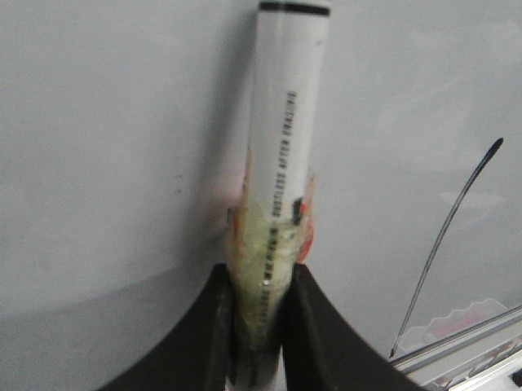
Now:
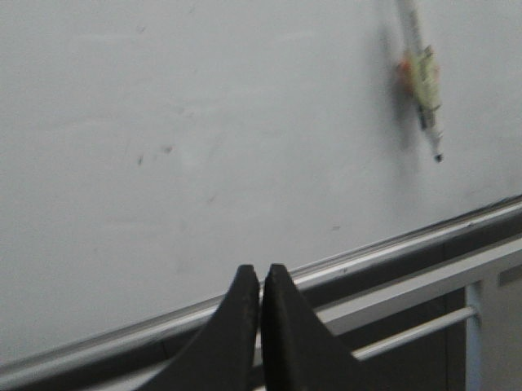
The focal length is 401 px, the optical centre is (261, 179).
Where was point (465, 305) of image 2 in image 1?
out of view
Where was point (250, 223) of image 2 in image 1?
out of view
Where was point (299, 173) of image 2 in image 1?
out of view
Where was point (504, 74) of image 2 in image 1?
[385, 241]
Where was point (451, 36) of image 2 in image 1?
[317, 180]
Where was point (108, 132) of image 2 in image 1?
out of view
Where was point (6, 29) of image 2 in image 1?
out of view
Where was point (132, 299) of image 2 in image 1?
out of view
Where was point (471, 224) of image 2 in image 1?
out of view
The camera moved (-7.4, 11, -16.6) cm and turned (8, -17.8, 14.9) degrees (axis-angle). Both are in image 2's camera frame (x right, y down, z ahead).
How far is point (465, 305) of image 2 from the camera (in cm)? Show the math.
Same point in image 1: out of view, so can't triangulate
Depth ≈ 39.4 cm
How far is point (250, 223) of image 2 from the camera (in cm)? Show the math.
Same point in image 1: out of view, so can't triangulate
Depth ≈ 28.2 cm
